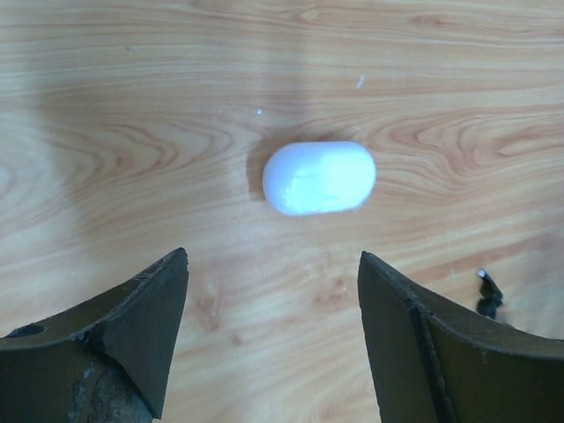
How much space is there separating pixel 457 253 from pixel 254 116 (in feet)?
0.669

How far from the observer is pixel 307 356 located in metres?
0.270

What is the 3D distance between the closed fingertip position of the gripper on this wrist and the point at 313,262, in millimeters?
101

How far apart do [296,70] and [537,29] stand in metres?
0.190

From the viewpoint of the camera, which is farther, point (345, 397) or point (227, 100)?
point (345, 397)

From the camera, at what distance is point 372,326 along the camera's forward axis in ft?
0.411

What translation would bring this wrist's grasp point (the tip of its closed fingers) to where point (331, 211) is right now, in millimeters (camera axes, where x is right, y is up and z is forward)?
(32, 19, 69)

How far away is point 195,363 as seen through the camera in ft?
0.760

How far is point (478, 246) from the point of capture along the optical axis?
0.313 meters

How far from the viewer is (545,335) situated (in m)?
0.409

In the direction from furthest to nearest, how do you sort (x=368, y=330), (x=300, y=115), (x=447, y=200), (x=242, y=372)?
(x=447, y=200) > (x=242, y=372) > (x=300, y=115) > (x=368, y=330)

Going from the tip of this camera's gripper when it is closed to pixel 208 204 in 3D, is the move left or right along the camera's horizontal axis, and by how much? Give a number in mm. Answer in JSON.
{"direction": "left", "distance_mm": 36}

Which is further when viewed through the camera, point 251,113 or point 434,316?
point 251,113

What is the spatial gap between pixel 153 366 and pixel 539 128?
327 mm

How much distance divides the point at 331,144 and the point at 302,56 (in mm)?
49

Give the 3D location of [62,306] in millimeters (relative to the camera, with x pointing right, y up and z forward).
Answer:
(-111, -48, 188)

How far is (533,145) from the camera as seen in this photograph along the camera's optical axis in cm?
30.4

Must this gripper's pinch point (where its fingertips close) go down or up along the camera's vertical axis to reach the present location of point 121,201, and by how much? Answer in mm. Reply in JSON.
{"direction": "up", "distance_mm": 24}

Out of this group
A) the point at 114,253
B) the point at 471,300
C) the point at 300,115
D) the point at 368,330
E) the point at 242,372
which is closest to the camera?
the point at 368,330

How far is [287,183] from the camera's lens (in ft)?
0.641

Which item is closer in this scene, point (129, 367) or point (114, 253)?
point (129, 367)

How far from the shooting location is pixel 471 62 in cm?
25.2

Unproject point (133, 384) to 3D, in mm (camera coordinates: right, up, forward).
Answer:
(-36, -42, 90)

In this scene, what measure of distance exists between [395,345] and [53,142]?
0.160 metres

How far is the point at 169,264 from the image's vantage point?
0.122 metres

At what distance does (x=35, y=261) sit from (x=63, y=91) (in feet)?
0.263

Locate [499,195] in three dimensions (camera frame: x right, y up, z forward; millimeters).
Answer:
(173, 13, 305)
